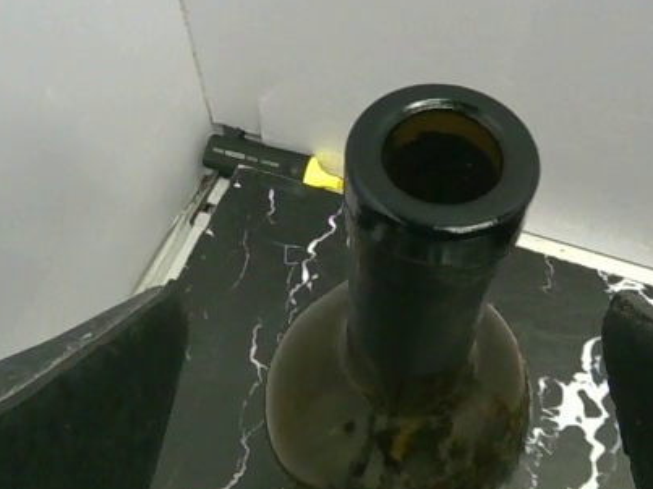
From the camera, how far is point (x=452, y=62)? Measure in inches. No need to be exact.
About 15 inches.
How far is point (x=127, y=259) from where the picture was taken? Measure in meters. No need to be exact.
Around 0.43 meters.
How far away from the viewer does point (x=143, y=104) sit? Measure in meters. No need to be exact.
Somewhere near 0.41 meters.
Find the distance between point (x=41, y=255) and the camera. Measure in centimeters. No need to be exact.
Roughly 36 centimeters.
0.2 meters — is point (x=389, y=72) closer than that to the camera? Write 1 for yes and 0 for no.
0
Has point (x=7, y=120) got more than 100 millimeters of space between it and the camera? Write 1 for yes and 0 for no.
1
